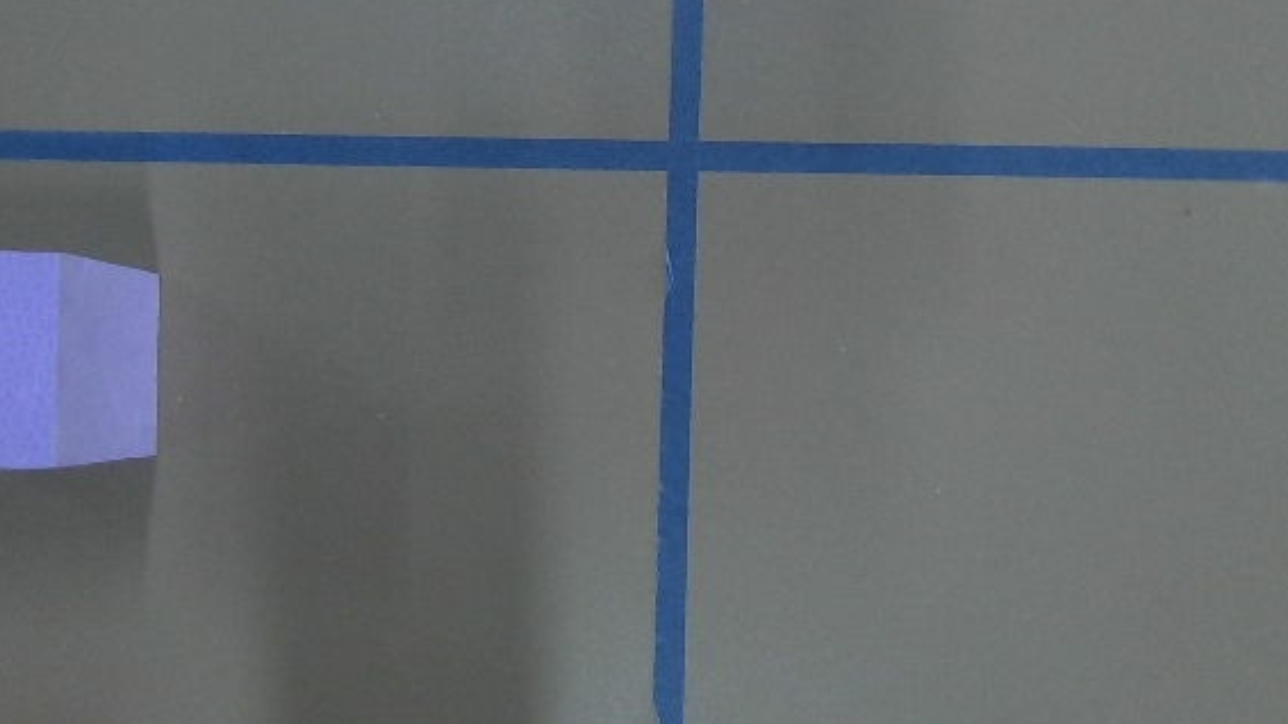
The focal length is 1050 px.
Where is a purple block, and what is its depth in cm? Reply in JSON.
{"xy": [17, 354], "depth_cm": 29.2}
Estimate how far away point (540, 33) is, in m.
0.351
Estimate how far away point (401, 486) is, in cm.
35.0
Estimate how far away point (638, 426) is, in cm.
34.8
